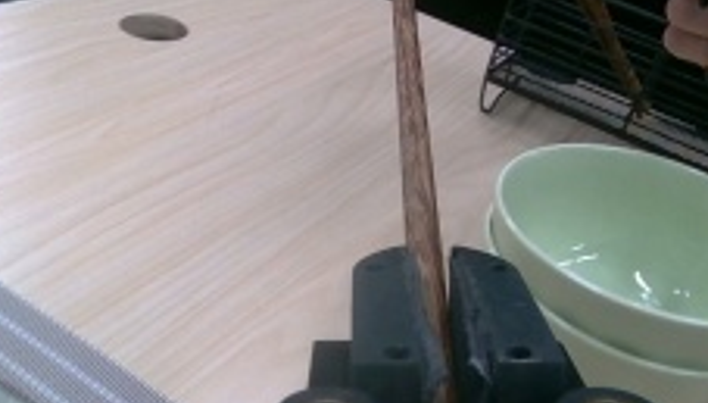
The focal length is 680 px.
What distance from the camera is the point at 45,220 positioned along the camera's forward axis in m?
0.319

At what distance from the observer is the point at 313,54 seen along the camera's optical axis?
0.542 meters

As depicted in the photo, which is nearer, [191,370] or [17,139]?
[191,370]

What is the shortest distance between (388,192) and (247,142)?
0.090m

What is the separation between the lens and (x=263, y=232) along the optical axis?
345mm

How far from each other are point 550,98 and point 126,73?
0.291m

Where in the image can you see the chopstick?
(413, 123)

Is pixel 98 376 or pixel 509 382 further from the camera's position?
pixel 98 376

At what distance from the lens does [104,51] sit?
1.546 feet

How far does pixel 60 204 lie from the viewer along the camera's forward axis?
33.1 centimetres

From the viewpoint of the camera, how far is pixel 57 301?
0.918 ft

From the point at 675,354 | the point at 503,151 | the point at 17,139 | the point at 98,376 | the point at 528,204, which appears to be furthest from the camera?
the point at 503,151

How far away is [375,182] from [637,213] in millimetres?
152

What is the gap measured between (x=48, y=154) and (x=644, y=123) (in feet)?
1.384

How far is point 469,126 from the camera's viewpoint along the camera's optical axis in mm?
495

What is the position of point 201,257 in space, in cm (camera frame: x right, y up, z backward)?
(-7.2, -2.7, -32.0)

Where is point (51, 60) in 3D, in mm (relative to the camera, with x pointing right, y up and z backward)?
(-195, 90, -448)

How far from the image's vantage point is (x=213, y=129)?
16.44 inches
